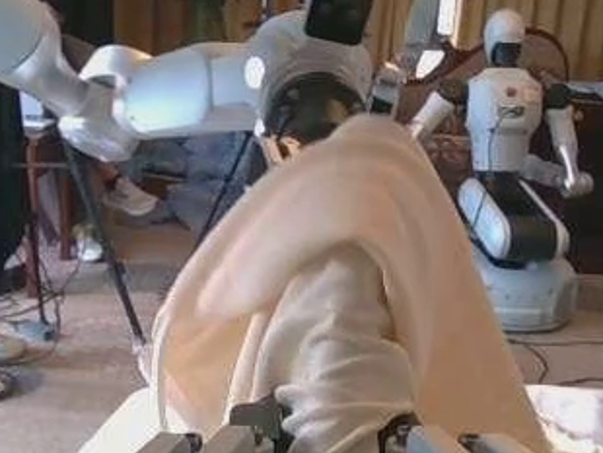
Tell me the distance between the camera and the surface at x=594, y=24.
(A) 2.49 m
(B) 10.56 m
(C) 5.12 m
(C) 5.12 m
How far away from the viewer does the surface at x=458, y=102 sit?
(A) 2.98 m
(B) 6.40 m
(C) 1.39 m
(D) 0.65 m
(A) 2.98 m
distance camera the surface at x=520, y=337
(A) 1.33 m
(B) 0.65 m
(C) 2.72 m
(C) 2.72 m
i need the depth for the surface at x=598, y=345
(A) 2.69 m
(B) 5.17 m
(A) 2.69 m
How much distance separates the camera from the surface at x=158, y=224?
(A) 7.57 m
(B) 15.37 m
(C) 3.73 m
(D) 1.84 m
(C) 3.73 m
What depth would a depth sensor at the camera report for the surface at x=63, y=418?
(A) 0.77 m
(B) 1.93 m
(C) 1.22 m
(B) 1.93 m
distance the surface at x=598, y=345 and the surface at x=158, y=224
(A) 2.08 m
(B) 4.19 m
(A) 2.08 m
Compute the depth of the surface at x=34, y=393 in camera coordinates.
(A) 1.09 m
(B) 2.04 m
(B) 2.04 m
